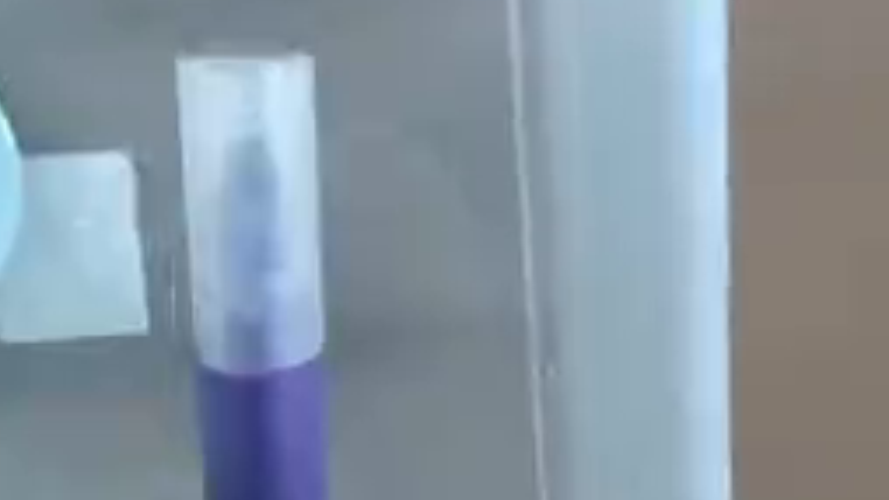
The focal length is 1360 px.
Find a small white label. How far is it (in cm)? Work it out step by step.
Location: (75, 253)
Endpoints: (60, 156), (74, 341)
Size in pixels = √((74 - 60)² + (341 - 156)²) = 186 px
True size ≈ 4.5 cm
Depth = focal length × true size / size in pixels = 1360 × 4.5 / 186 = 32.9 cm
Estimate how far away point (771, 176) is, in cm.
32.2
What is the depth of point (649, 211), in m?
0.322
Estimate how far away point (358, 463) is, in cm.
33.7
